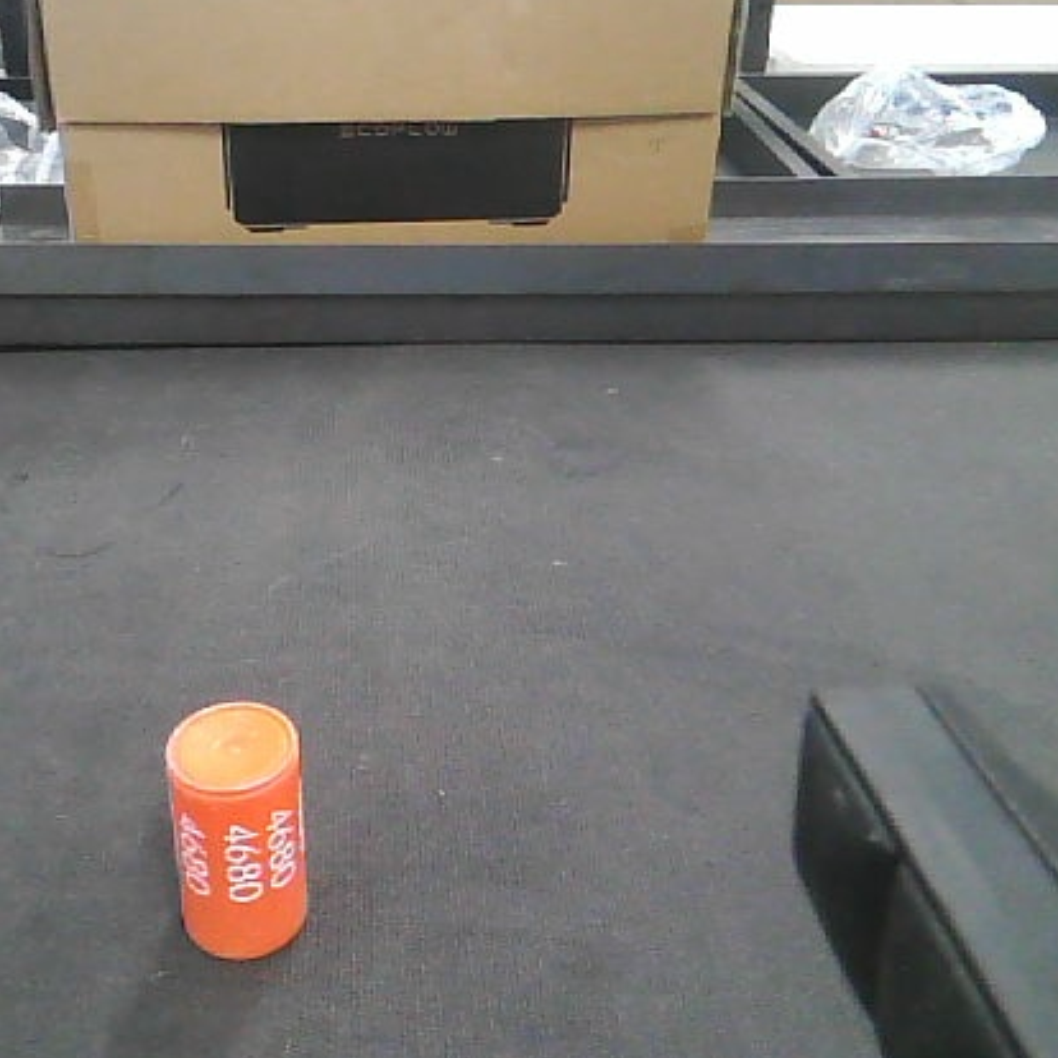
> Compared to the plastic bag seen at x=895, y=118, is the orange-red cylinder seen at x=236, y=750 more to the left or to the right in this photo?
Left.
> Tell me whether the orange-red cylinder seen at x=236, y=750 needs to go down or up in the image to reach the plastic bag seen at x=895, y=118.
Up.
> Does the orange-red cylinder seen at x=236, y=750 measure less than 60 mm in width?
Yes.
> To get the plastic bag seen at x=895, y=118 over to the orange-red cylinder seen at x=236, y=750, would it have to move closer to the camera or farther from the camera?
Closer.
